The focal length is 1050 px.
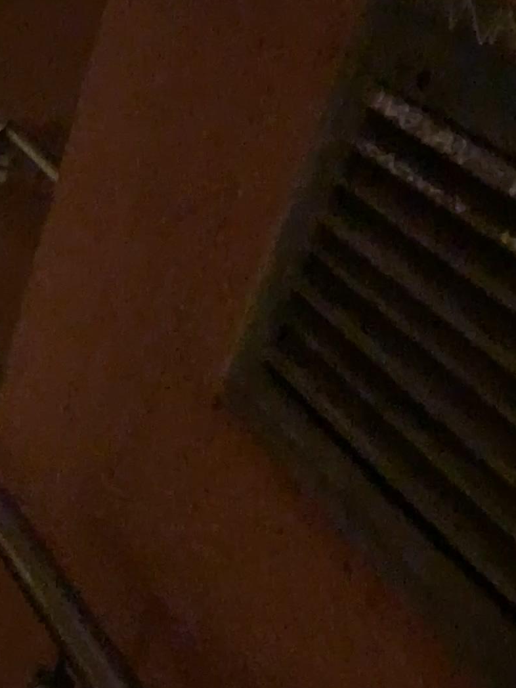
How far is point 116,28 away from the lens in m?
1.15

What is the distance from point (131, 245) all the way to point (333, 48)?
331 millimetres

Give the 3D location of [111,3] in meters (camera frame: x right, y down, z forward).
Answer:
(-0.15, -0.36, 1.16)

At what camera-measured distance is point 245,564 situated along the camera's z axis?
2.92ft

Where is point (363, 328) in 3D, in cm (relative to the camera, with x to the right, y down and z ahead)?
(8, -1, 77)

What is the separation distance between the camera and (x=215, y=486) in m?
0.93

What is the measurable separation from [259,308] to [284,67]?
20 centimetres

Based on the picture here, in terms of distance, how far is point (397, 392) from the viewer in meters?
0.73

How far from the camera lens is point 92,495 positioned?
1.13 metres

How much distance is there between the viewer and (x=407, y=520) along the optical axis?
72 cm

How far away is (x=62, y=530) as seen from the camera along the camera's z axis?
45.6 inches

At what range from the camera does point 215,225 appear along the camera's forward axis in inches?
38.5

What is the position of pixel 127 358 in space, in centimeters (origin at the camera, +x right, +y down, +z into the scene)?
(-13, 1, 107)

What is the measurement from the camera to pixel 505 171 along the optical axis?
0.67 meters
